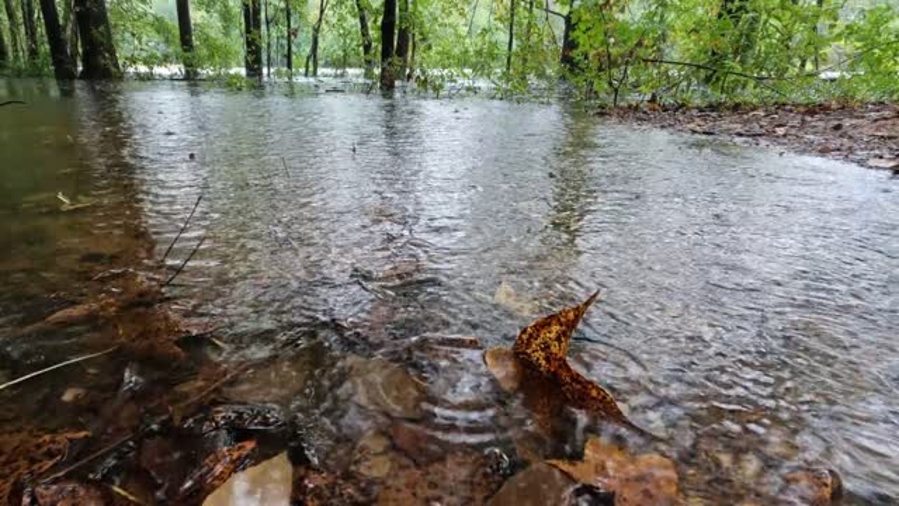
1. Guess how far the orange speckled leaf at [556, 366] is from the lens. [inches] No need to be exact.
Approx. 15 inches.
2. Estimate the camera's range to the twig in water at [145, 429]. [inches] No need to be exact.
Approx. 13 inches.
3. Is the camera more than 7 inches away from the spot at [420, 381]?
Yep.
4. Depth of the submerged leaf at [217, 470] from the viewer, in inches? No need to be exact.
Approx. 13 inches.
